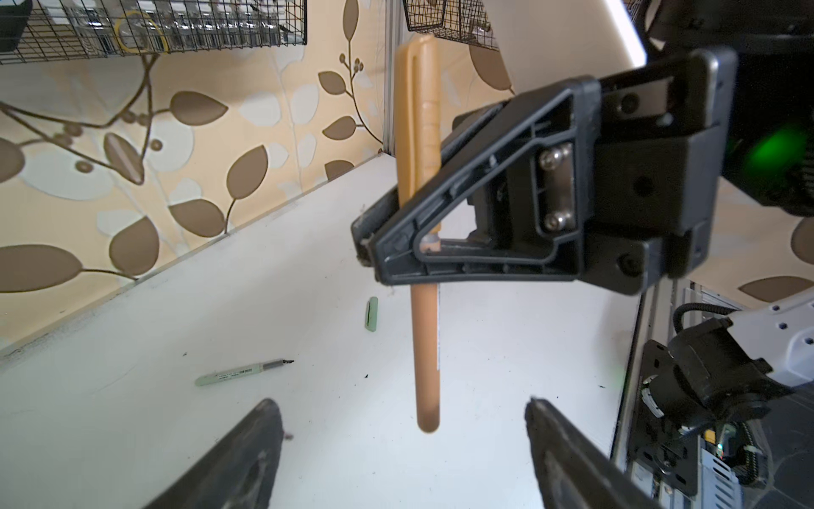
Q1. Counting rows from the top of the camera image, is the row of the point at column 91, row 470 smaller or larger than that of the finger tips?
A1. The row number is larger for the point at column 91, row 470.

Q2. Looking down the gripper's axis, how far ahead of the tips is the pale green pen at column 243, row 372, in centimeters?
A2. About 21.6 cm, forward only.

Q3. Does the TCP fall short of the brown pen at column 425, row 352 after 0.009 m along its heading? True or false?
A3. True

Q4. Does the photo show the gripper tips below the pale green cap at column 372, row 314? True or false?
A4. True.

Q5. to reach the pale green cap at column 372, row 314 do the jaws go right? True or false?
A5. False

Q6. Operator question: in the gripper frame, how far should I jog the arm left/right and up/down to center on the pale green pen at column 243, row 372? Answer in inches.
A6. You'd move 8.8 in to the left and 8.8 in down.

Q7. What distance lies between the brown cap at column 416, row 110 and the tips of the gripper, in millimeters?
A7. 92 mm in a straight line.

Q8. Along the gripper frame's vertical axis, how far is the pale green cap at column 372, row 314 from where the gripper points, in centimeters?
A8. The gripper should go 20.2 cm down.

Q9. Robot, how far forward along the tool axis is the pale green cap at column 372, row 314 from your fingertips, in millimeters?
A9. Roughly 309 mm ahead of the tips.

